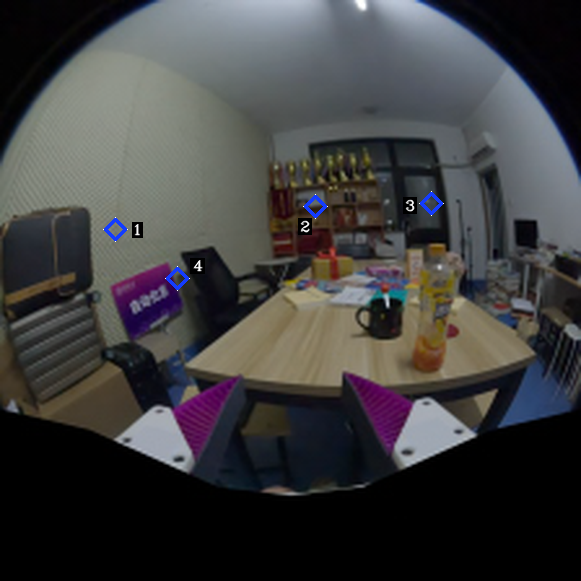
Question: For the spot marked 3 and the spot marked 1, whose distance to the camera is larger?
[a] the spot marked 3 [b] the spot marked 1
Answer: [a] the spot marked 3

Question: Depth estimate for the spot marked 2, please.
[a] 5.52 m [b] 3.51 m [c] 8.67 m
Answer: [b] 3.51 m

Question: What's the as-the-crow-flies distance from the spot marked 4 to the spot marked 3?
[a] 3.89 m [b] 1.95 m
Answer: [a] 3.89 m

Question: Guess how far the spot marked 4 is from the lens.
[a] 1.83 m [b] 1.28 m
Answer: [a] 1.83 m

